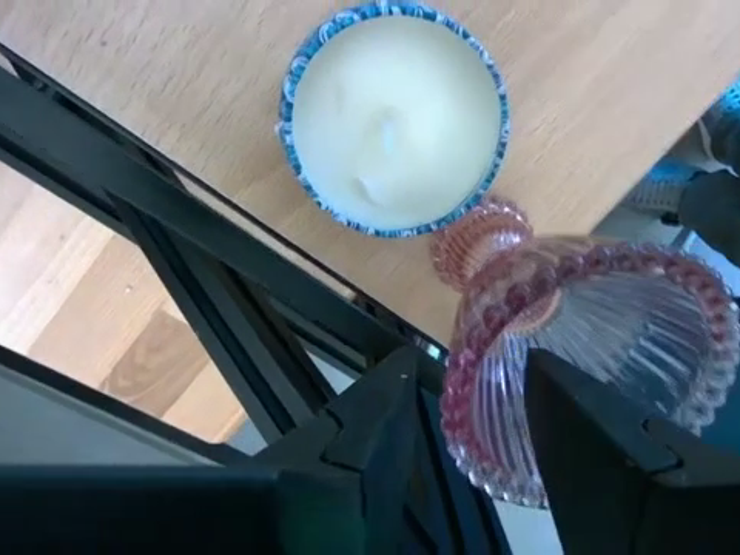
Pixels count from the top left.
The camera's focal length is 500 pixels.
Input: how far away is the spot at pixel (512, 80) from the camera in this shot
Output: In this image, the depth of the spot at pixel (512, 80) is roughly 0.161 m.
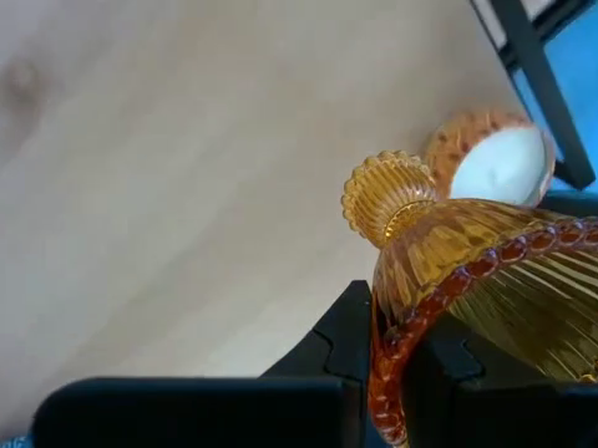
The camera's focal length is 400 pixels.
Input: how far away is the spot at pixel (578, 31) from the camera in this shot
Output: In this image, the depth of the spot at pixel (578, 31) is roughly 1.217 m.
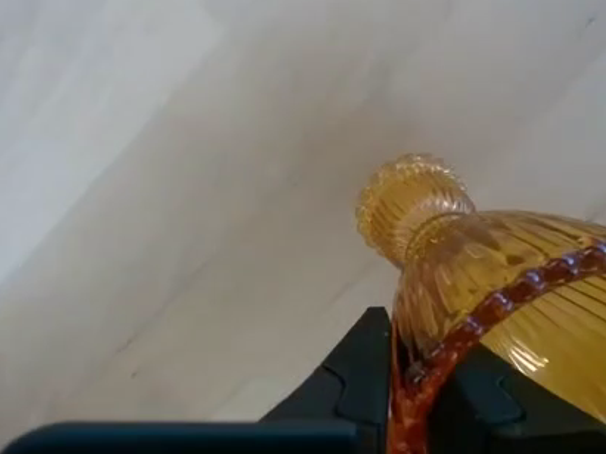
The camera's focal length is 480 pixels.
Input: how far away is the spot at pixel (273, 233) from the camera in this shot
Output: In this image, the depth of the spot at pixel (273, 233) is roughly 0.182 m.
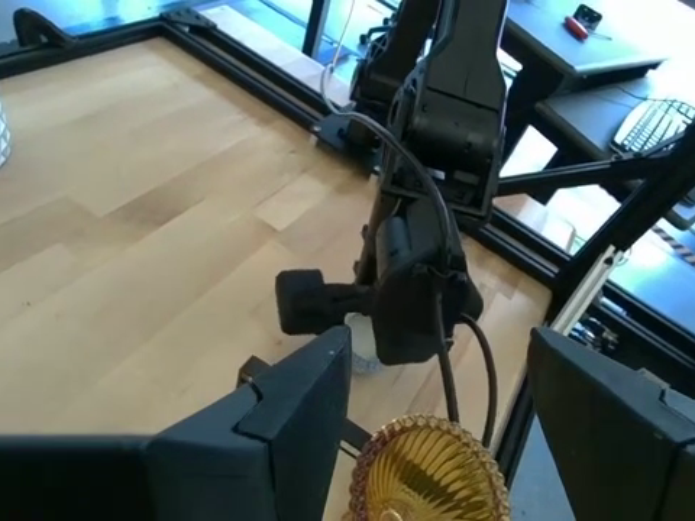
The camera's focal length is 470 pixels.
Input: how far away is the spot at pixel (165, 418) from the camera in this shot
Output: In this image, the depth of the spot at pixel (165, 418) is roughly 0.407 m.
